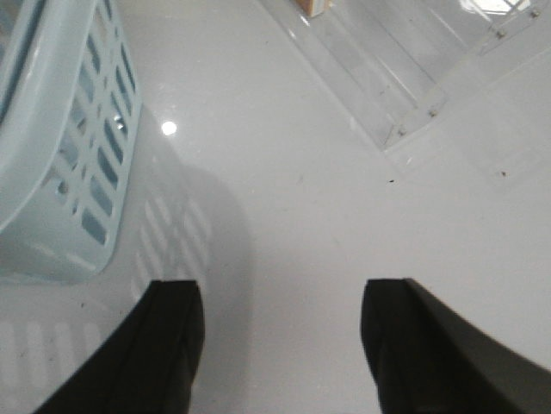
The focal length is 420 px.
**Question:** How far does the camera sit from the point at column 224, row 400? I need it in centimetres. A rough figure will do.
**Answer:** Roughly 27 centimetres.

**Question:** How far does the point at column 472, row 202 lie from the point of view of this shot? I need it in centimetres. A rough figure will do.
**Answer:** The camera is 33 centimetres from the point at column 472, row 202.

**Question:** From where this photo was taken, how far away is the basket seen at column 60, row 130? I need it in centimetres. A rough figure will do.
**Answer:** Looks like 15 centimetres.

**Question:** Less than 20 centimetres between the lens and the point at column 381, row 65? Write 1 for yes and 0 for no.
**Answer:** 0

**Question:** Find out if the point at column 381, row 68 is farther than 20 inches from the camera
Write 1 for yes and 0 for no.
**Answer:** 0

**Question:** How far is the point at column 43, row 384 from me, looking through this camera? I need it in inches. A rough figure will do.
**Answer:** Looks like 11 inches.

